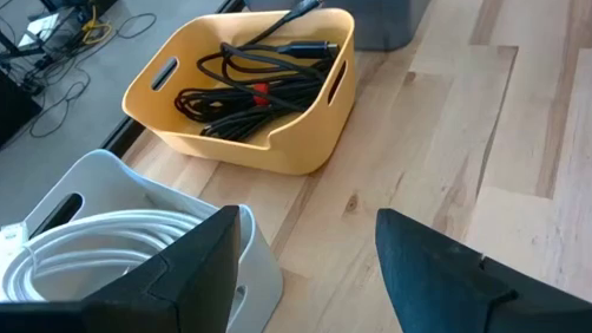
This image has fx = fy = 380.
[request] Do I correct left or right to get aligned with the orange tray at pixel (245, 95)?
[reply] Left.
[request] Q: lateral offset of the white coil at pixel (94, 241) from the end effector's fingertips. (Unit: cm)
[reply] 16.1 centimetres to the left.
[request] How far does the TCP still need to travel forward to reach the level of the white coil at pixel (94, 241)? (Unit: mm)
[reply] Approx. 179 millimetres.
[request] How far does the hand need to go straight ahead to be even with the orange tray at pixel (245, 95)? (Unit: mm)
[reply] Approx. 298 millimetres.
